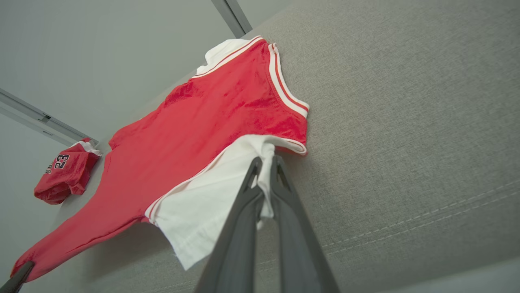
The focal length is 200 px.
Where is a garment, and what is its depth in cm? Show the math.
Location: (66, 177)
Opposite edges: (52, 161), (87, 182)
Apparent size = √((87 − 52)² + (182 − 161)²) = 41 px
Actual size ≈ 9.0 cm
Depth = focal length × actual size / apparent size = 200 × 9.0 / 41 = 43.9 cm
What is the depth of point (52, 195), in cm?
43.9
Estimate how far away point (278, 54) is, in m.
0.307
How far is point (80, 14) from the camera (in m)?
0.657
